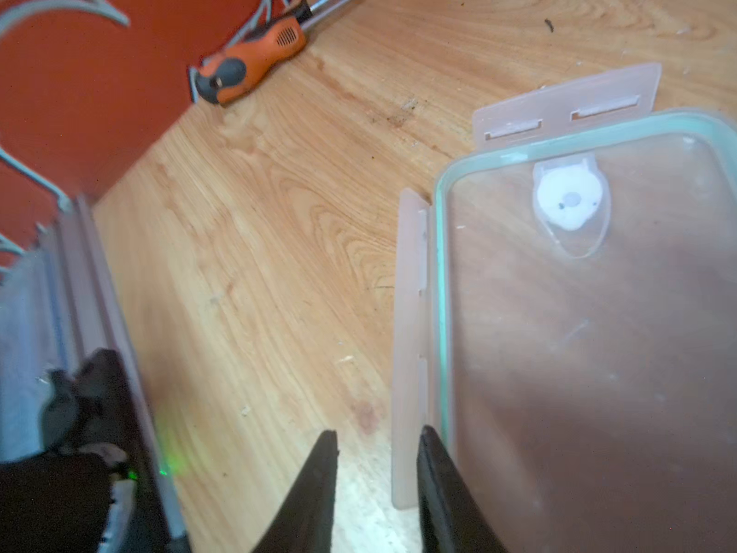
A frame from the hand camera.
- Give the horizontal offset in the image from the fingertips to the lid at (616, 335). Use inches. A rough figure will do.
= right by 4
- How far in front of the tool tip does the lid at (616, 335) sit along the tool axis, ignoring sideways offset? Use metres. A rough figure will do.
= 0.05
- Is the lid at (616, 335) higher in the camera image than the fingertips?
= yes
